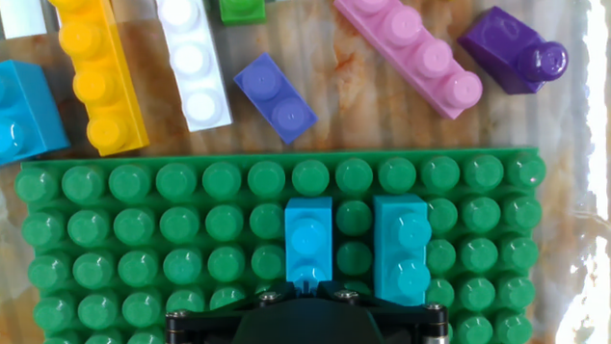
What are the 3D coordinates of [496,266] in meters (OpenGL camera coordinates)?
(0.151, -0.074, -0.342)

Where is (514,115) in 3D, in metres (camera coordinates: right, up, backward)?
(0.171, 0.046, -0.357)

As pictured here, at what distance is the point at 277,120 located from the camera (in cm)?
30.7

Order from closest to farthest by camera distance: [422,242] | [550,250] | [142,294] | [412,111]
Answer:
[422,242] → [142,294] → [412,111] → [550,250]

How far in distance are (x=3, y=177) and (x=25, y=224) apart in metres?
0.056

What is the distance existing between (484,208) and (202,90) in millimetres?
220

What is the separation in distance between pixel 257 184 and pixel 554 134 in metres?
0.250

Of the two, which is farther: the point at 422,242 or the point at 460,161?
the point at 460,161

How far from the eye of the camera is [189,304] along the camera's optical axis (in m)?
0.323

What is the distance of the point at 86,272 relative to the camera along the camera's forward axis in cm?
31.6

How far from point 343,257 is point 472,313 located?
114mm

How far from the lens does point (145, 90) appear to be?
0.335 metres

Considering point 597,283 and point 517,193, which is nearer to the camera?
point 517,193

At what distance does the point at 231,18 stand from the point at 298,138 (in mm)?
101

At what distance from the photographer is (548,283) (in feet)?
1.252

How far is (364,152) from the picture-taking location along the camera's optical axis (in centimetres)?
32.7

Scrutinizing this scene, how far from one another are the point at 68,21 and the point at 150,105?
7.6 centimetres

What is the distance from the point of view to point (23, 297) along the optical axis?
352 mm

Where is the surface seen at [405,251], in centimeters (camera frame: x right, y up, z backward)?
(6.8, -5.5, -29.7)

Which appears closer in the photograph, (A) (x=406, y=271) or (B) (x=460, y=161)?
(A) (x=406, y=271)

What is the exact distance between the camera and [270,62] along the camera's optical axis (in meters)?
0.315

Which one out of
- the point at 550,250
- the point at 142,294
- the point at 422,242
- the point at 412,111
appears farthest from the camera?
the point at 550,250

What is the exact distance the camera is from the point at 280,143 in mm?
346
